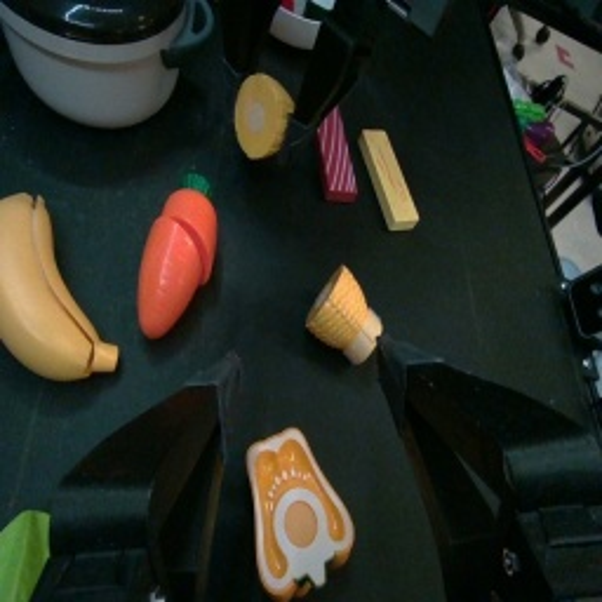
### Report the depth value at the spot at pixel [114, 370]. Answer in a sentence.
The distance from the camera to the spot at pixel [114, 370] is 0.195 m.

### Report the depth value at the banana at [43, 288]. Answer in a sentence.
The distance from the camera to the banana at [43, 288] is 0.177 m.

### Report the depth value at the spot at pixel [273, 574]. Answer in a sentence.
The distance from the camera to the spot at pixel [273, 574] is 0.162 m.

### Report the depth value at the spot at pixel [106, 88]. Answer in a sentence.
The distance from the camera to the spot at pixel [106, 88] is 0.216 m.

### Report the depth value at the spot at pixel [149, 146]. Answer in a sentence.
The distance from the camera to the spot at pixel [149, 146] is 0.252 m.

